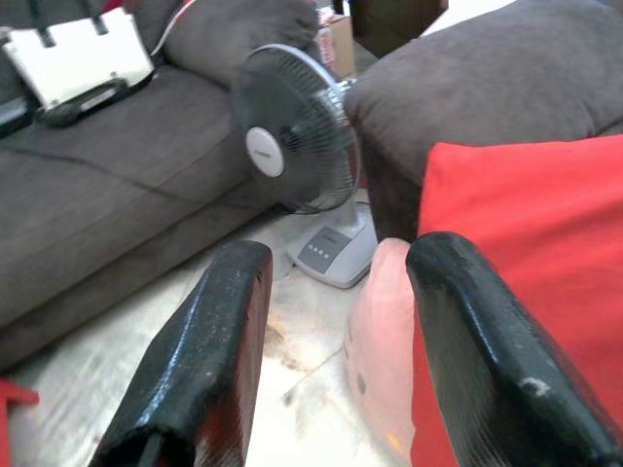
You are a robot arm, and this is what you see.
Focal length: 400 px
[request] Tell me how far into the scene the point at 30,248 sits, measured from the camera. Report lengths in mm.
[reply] 777 millimeters
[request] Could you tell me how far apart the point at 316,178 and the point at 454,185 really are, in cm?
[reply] 34.9 centimeters
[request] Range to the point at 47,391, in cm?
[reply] 90.5 centimeters
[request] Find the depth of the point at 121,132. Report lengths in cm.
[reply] 84.3 centimeters
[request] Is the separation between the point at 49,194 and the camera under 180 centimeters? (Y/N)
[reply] Y
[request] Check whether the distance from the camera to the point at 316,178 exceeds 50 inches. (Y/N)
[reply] N
